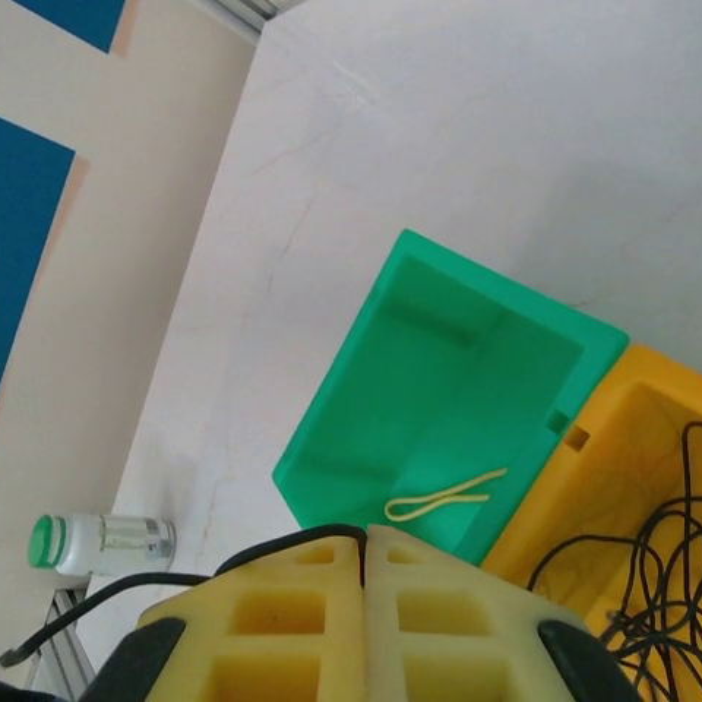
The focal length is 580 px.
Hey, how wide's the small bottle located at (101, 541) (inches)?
1.9 inches
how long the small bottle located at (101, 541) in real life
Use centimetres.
11.4 centimetres
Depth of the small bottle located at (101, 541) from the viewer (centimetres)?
45.9 centimetres
